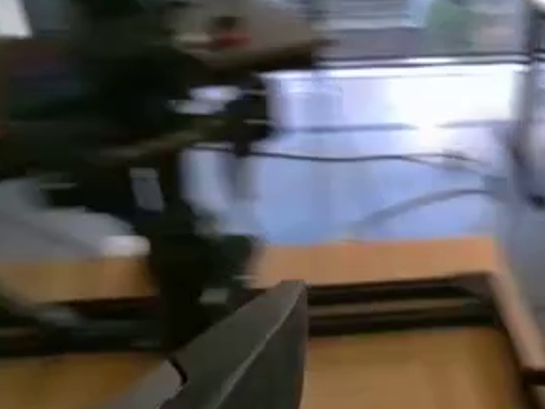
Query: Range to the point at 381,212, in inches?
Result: Somewhere near 98.8 inches.
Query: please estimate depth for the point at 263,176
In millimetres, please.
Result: About 2858 millimetres.
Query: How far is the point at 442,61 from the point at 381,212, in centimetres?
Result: Looks like 164.0 centimetres.
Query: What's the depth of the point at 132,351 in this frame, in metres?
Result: Estimated at 0.774 metres.
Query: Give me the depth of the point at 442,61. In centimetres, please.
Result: Approximately 371.3 centimetres.
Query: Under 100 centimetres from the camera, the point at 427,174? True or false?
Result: False
